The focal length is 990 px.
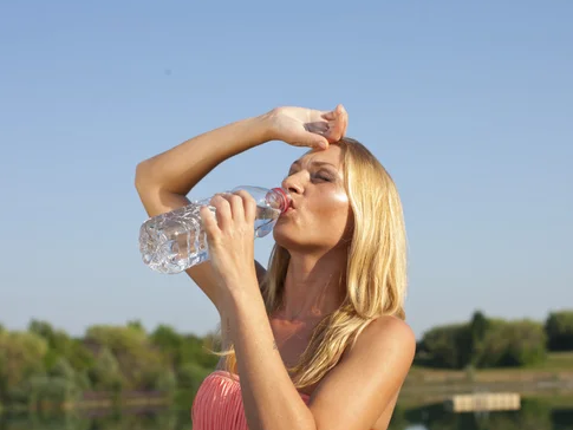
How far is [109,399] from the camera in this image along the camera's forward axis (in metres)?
48.8

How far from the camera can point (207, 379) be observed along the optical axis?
3.14m

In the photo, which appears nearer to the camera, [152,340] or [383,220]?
[383,220]

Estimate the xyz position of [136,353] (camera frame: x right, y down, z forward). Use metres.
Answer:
(-7.41, 6.85, 48.65)

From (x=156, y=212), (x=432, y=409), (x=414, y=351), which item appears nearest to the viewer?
(x=414, y=351)

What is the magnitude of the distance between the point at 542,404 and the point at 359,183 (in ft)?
135

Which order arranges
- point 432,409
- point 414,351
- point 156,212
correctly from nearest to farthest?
point 414,351, point 156,212, point 432,409

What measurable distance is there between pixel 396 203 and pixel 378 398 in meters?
0.66

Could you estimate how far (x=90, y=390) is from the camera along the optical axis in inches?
1899

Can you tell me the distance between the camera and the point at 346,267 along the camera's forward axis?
3.10 metres

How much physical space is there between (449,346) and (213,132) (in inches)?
1694

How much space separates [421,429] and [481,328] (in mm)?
16783

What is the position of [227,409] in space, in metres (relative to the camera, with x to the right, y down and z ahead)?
(-0.18, 0.59, 3.01)

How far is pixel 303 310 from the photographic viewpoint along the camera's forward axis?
324cm

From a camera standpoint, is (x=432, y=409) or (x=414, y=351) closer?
(x=414, y=351)

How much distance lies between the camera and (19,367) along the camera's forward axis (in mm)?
45350

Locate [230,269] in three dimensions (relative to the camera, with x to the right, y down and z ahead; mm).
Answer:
(-144, 142, 2553)

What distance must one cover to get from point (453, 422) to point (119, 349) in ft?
63.7

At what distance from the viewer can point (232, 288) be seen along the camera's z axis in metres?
2.54

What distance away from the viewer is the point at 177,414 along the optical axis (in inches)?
1953

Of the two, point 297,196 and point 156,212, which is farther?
point 156,212

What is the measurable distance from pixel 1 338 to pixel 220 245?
1839 inches

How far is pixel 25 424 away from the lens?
1764 inches
